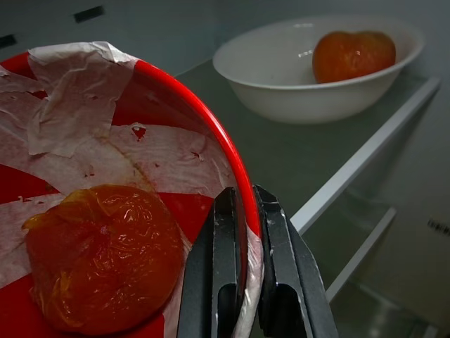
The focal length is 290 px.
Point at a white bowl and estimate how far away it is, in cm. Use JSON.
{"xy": [292, 102], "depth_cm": 21.7}
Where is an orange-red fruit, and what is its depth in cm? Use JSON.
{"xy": [102, 257], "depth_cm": 11.4}
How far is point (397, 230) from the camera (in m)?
0.40
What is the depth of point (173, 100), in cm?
9.1
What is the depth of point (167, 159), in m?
0.13
